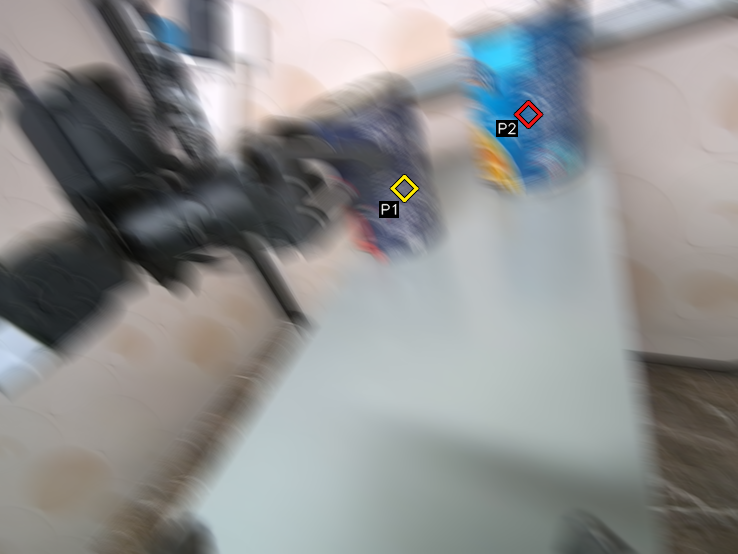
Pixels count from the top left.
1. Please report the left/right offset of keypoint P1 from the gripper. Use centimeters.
1.5 cm right
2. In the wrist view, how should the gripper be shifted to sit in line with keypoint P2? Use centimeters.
10.6 cm right / 9.6 cm up
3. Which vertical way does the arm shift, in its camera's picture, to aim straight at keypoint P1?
up
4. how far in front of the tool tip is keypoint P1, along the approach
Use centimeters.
about 23.4 cm
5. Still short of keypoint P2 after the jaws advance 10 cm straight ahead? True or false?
true
